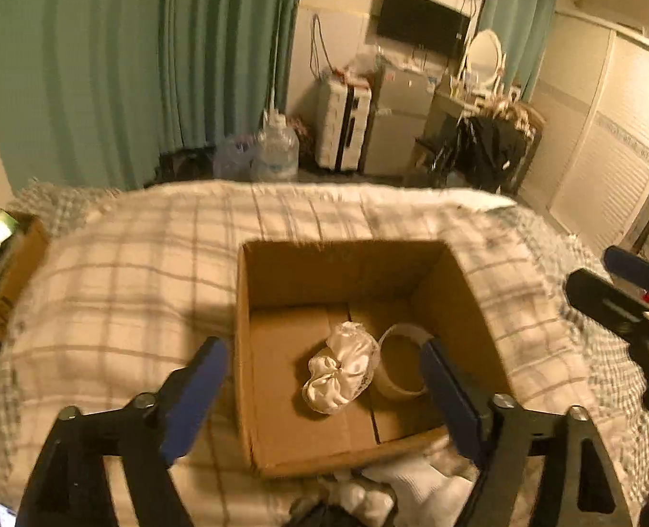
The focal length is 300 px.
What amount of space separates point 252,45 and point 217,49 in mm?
252

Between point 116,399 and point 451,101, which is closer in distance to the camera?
point 116,399

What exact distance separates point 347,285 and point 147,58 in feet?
6.340

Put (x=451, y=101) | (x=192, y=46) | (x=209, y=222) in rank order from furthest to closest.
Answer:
(x=451, y=101), (x=192, y=46), (x=209, y=222)

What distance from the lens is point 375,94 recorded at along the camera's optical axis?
1.662m

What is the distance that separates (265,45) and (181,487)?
226.0 cm

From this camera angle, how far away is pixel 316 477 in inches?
9.05

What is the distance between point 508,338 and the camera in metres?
0.319

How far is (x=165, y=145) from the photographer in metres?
1.849

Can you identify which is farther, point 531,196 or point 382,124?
point 531,196

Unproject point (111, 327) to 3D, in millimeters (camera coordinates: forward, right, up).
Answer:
(215, -197, -59)

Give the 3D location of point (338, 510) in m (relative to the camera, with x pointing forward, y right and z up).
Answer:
(0.193, 0.013, -0.220)

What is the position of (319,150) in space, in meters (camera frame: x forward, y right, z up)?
(1.865, -0.033, 0.750)

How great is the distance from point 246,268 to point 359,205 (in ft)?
1.014

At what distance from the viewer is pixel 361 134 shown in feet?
5.827

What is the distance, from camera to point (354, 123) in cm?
171.1

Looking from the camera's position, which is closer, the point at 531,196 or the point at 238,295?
the point at 238,295

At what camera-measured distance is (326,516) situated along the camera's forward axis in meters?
0.183

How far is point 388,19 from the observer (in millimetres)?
1511

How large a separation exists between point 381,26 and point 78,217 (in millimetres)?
2149

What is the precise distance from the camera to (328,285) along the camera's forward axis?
0.318m

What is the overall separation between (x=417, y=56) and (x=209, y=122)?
1.664 m

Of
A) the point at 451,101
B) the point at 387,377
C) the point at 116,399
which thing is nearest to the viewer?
the point at 116,399
